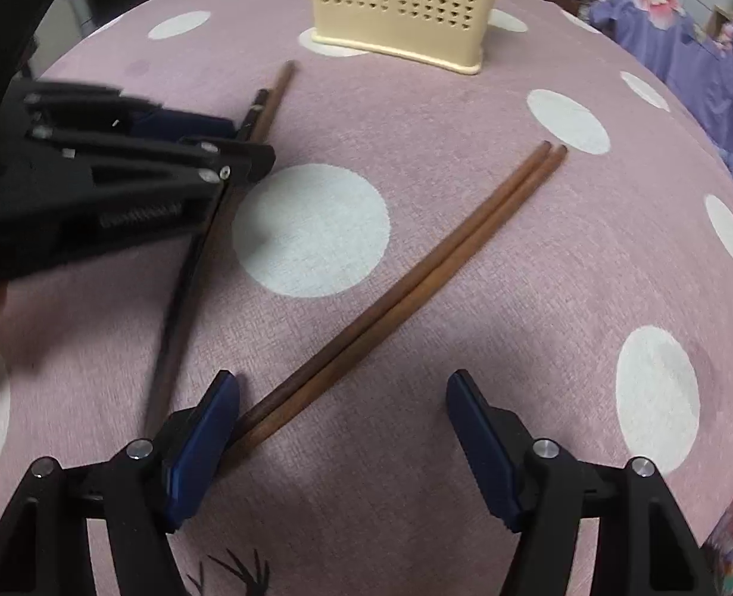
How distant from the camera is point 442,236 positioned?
0.507 feet

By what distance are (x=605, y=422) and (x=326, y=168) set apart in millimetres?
171

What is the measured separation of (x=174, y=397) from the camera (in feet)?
0.39

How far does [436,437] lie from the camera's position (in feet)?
0.39

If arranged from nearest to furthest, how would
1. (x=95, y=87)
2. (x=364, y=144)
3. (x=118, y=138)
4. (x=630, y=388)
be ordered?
(x=118, y=138)
(x=95, y=87)
(x=630, y=388)
(x=364, y=144)

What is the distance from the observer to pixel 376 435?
0.385ft

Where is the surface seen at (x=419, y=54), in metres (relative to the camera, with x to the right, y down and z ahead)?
(0.041, -0.175, 0.221)

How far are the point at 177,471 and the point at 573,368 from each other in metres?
0.14

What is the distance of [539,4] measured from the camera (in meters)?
0.35

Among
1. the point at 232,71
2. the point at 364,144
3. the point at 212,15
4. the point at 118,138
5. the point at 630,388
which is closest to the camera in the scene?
the point at 118,138

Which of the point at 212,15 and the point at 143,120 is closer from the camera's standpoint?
the point at 143,120

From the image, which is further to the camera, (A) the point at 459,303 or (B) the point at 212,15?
(B) the point at 212,15

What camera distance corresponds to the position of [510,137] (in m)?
0.19

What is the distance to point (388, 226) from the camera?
15.5 cm

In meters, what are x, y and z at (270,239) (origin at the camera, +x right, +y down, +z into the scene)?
(-0.040, -0.025, 0.149)

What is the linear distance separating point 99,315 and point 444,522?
0.16m

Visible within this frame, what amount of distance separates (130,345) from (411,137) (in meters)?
0.17

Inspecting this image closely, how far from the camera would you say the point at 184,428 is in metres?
0.08

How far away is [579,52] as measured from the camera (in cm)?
28.0

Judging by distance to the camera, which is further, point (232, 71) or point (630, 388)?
point (232, 71)

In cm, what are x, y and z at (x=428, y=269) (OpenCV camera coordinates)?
(2.5, -1.2, 14.7)

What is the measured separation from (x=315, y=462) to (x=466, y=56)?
259 mm

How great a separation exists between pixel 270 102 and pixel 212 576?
23.3 cm
